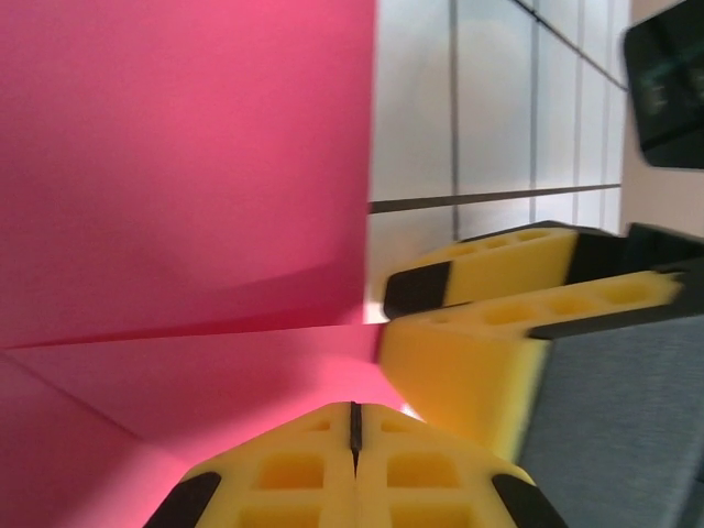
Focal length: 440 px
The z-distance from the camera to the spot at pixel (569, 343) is 77 mm.
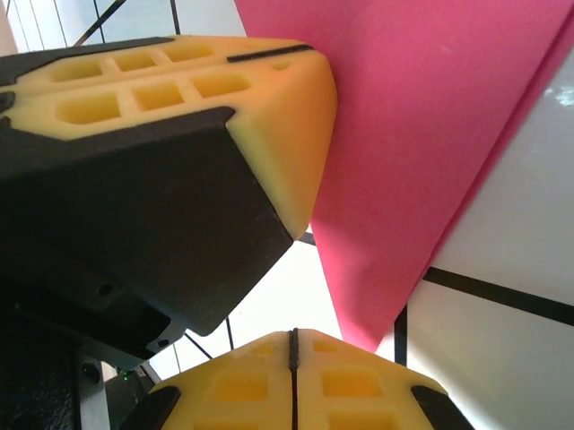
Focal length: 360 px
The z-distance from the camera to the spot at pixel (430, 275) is 82 mm.
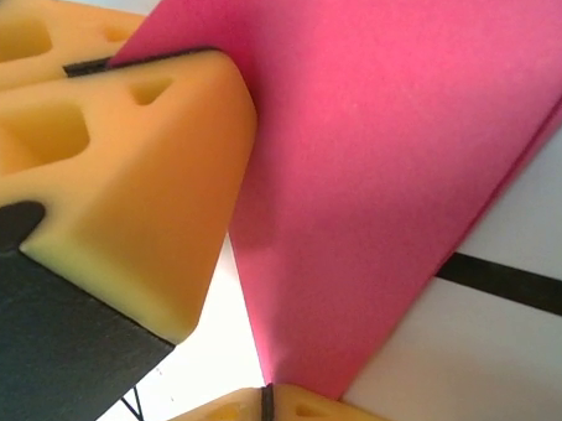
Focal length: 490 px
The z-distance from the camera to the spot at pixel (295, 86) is 68 mm.
